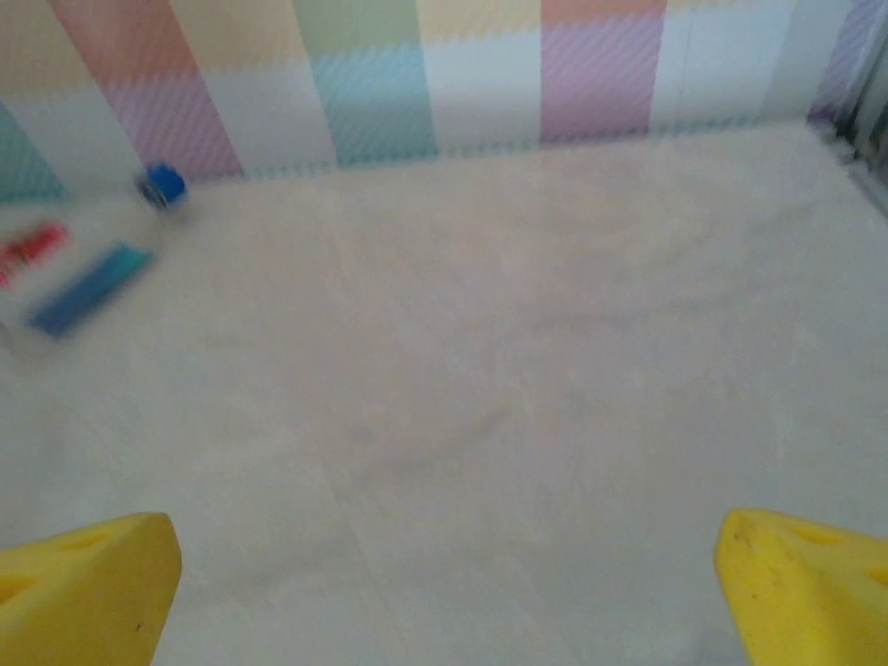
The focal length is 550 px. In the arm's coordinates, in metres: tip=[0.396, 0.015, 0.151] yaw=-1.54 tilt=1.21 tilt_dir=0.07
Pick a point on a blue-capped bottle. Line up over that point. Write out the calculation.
Blue-capped bottle: pixel (72, 255)
Where the gripper would land: below the image
Error right in the image ≈ -0.303 m
Error up in the image ≈ 0.291 m
Image right, in the arm's axes = (cos(yaw), sin(yaw)) = (cos(-1.54), sin(-1.54)) = (0.031, -1.000)
Image up, in the arm's axes = (-sin(yaw), cos(yaw)) = (1.000, 0.031)
Move = error right × image right + error up × image up = -0.303 × (0.031, -1.000) + 0.291 × (1.000, 0.031) = (0.282, 0.312) m
Goal = tip + move = (0.396, 0.015) + (0.282, 0.312) = (0.678, 0.327) m
Distance to move = √(0.282² + 0.312²) = 0.421 m
Lined up already (within 0.02 m)? 0.421 ≥ 0.02, so no
